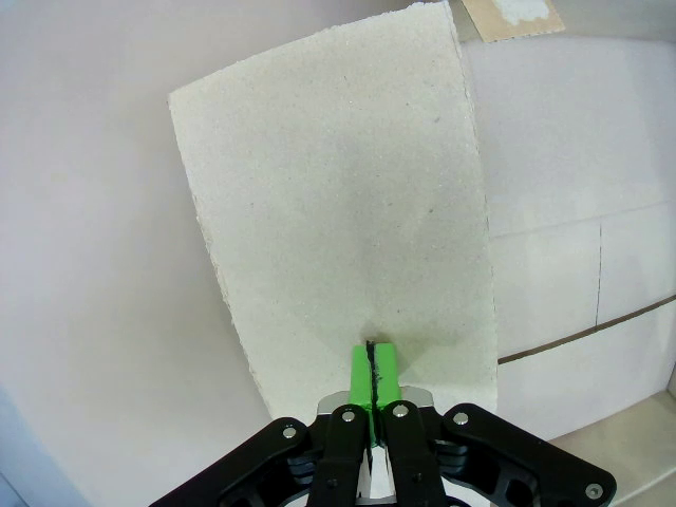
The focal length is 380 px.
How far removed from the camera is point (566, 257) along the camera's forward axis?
23.9 centimetres

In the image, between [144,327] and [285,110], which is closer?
[285,110]

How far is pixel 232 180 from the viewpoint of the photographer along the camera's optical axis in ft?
0.45

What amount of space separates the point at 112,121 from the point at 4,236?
16.5 centimetres

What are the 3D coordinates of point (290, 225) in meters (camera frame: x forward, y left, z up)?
(0.138, 0.016, 0.011)

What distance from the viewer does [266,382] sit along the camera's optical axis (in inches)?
6.59

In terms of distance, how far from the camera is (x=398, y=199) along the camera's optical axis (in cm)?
12.8

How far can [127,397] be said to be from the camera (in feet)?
0.98

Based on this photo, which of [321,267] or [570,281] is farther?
[570,281]

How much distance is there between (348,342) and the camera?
0.497 feet

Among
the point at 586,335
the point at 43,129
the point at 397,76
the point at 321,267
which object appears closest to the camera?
the point at 397,76

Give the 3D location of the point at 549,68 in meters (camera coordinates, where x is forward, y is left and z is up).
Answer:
(0.197, -0.137, 0.121)

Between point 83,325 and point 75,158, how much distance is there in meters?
0.14

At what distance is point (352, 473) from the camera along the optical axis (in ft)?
0.26

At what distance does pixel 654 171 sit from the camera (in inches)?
8.40

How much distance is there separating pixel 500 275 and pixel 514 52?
147mm

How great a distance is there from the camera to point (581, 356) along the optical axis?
0.27 metres

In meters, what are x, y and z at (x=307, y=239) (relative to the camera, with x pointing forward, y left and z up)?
(0.139, 0.010, 0.006)

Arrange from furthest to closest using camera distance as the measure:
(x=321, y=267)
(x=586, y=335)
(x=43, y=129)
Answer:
1. (x=586, y=335)
2. (x=43, y=129)
3. (x=321, y=267)

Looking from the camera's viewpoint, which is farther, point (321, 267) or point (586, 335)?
point (586, 335)

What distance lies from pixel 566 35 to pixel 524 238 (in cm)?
14.3

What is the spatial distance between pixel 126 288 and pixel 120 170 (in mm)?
89

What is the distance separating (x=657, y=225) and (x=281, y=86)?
29.7 centimetres
